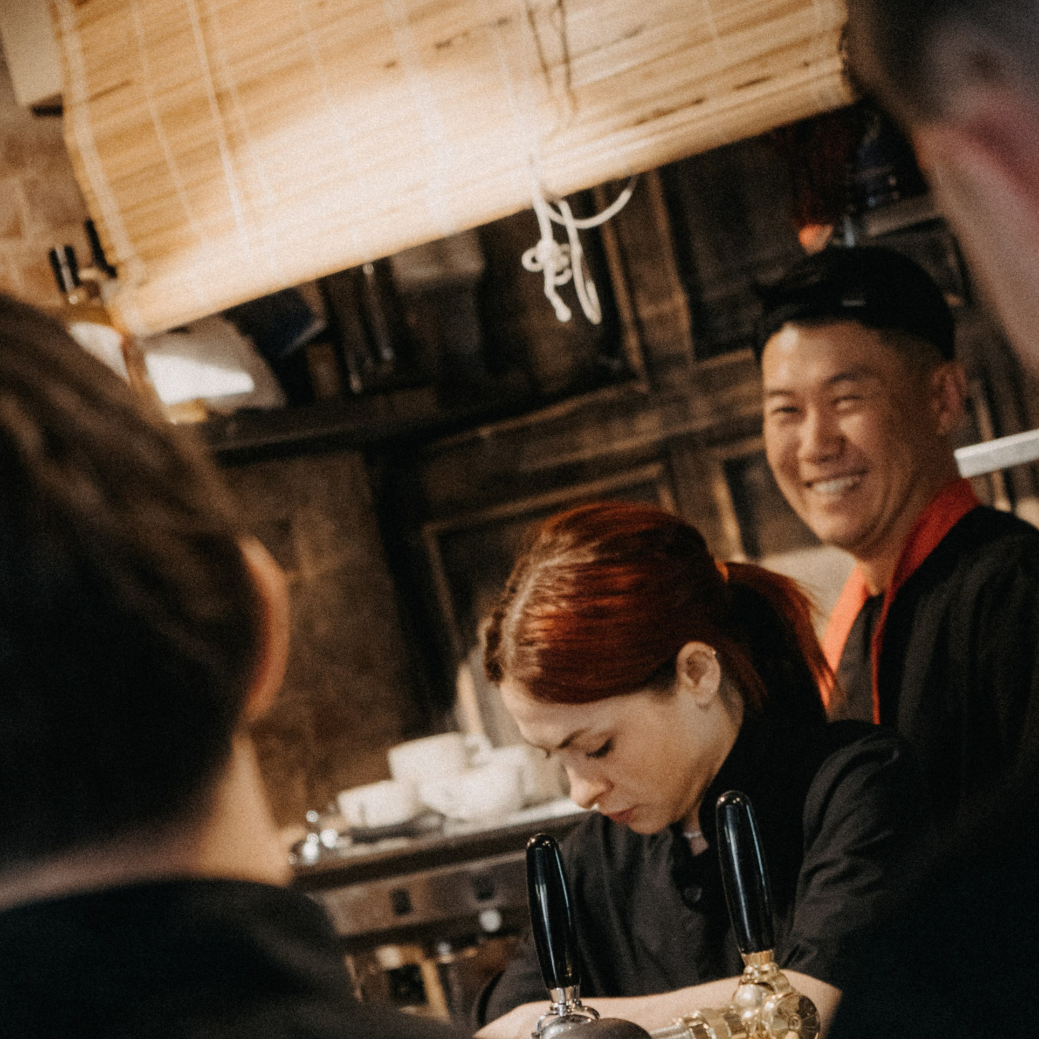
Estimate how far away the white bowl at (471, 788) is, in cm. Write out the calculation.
Opposite edges: (423, 800), (521, 773)
Physical span: about 9.4 cm
Apparent span = sqrt((521 - 423)^2 + (800 - 773)^2) = 102 px
Focal length: about 3500 px
Depth = focal length * physical span / apparent span = 3500 * 9.4 / 102 = 322.5 cm
